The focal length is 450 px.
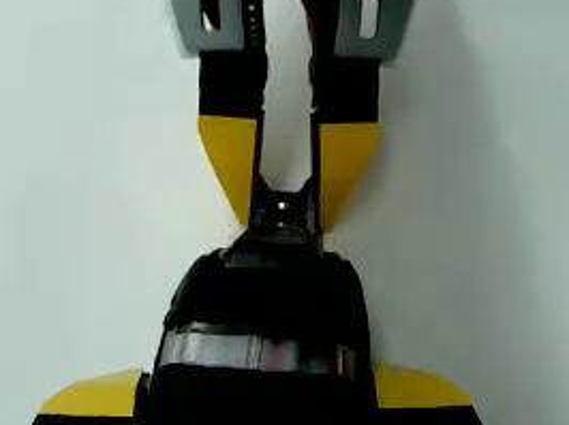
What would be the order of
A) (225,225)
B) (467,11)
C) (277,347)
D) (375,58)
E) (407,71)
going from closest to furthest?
(277,347) → (375,58) → (225,225) → (407,71) → (467,11)

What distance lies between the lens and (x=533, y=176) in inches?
7.65

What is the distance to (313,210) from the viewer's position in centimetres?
17.3

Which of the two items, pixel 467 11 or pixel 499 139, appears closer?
pixel 499 139

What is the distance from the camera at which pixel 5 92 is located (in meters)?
0.220

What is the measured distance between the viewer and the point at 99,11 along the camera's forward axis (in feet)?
0.822

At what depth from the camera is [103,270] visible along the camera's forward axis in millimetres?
175

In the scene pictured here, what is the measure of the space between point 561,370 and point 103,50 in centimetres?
28.1

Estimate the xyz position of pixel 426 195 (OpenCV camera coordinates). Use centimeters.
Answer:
(6.2, -0.6, 19.1)

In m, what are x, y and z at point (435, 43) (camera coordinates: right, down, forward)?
(0.086, -0.094, 0.233)

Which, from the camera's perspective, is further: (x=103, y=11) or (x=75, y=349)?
(x=103, y=11)

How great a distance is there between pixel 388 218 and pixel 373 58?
0.228ft

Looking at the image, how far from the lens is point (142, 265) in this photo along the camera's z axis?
0.578 feet

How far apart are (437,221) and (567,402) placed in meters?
0.099

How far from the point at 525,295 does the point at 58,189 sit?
211mm

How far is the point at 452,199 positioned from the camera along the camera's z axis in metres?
0.189

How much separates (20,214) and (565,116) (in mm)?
284

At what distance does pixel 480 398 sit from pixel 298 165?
12.4 centimetres

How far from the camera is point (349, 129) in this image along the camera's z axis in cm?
15.5

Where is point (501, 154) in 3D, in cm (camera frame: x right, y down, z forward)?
(10.5, -2.5, 20.0)

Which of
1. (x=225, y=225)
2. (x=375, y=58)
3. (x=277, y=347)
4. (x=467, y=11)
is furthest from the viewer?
(x=467, y=11)

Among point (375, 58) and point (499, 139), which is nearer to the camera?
point (375, 58)

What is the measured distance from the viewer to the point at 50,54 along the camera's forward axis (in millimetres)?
233
